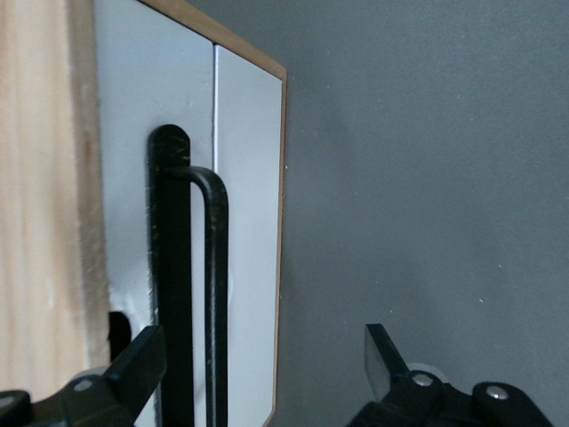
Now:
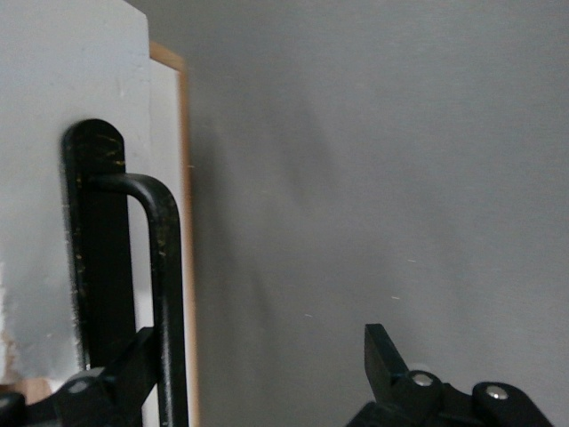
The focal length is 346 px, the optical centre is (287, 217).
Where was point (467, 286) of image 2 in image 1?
[553, 294]
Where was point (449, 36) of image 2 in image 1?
[553, 50]
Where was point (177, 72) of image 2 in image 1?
[281, 82]
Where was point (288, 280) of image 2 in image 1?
[370, 277]
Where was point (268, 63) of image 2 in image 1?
[366, 75]
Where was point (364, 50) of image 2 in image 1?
[462, 64]
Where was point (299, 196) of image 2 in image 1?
[386, 199]
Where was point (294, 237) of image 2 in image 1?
[379, 237]
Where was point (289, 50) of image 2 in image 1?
[386, 63]
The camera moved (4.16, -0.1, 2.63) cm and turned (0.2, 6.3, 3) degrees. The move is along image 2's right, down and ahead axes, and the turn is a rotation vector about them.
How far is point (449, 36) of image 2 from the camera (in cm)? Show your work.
In image 1: (553, 50)
Lens distortion: small
Corrected for the turn = (553, 50) rotated by (-0.2, -6.3, -3) degrees = (489, 52)
Shift in x = 489 - 449 = 40 px
Pixels from centre = 489 - 287 = 202 px
Depth = (focal length × move right - pixels from centre × move ahead) / shift = (346 × 4.16 - 202 × 2.63) / 40 = (1439.36 - 531.26) / 40 = 908.1 / 40 = 22.7 cm
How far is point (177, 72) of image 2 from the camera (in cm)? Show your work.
In image 1: (281, 82)
Lens distortion: small
Corrected for the turn = (281, 82) rotated by (-0.2, -6.3, -3) degrees = (236, 84)
Shift in x = 236 - 177 = 59 px
Pixels from centre = 236 - 287 = -51 px
Depth = (focal length × move right - pixels from centre × move ahead) / shift = (346 × 4.16 - (-51) × 2.63) / 59 = (1439.36 - (-134.13)) / 59 = 1573.49 / 59 = 26.7 cm
